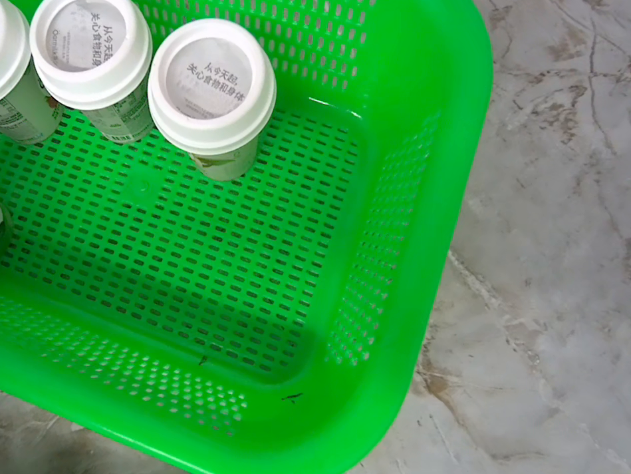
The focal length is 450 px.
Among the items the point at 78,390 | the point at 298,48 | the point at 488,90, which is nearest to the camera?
the point at 78,390

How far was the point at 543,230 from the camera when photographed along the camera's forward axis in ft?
1.084

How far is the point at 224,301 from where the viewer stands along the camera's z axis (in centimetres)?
29.3

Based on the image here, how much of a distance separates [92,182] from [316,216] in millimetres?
163

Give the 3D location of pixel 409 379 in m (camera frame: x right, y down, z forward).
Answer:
(0.039, 0.059, 0.201)

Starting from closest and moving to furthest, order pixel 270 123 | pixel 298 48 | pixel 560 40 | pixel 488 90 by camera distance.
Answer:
1. pixel 488 90
2. pixel 298 48
3. pixel 270 123
4. pixel 560 40

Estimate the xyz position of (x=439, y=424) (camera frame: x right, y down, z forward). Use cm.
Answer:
(7.6, 11.1, 29.0)

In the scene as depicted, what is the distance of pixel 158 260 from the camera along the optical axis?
30.1 centimetres

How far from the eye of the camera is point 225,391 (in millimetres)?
260

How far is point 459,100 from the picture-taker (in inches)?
9.51

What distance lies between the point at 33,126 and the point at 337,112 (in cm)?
21.5

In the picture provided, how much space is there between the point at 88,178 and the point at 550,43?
0.347 metres

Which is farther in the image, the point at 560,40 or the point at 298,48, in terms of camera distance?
the point at 560,40

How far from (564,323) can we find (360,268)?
0.139 m

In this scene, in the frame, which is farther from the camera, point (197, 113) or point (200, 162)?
point (200, 162)

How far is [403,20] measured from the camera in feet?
0.878

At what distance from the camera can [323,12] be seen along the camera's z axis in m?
0.283

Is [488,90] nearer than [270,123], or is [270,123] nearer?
[488,90]

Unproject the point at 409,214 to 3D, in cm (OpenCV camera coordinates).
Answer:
(4.5, -1.0, 23.6)

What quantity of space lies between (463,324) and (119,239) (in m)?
0.239

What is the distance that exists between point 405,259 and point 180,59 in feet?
0.522

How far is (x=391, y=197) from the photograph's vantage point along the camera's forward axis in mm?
276

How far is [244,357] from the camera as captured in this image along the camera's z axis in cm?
28.6
